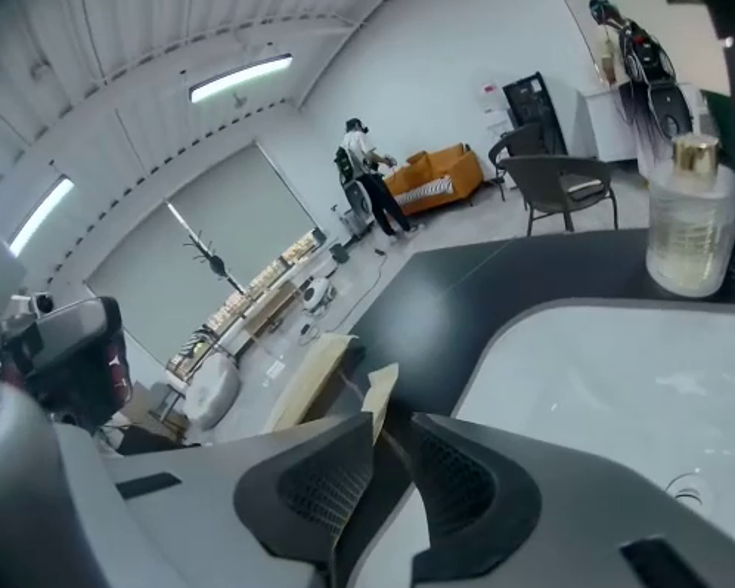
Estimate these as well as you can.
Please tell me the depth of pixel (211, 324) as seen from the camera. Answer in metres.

It's about 3.20 meters away.

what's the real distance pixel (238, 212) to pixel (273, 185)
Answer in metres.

About 0.74 meters apart.

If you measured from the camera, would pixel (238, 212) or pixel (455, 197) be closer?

Pixel (455, 197).

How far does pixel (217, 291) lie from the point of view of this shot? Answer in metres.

Approximately 3.24 meters.

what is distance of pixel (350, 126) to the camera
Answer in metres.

Somewhere near 2.23 meters.

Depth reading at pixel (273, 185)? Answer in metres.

Maybe 3.53 meters.

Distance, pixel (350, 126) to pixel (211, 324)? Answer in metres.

Close to 3.37 meters.

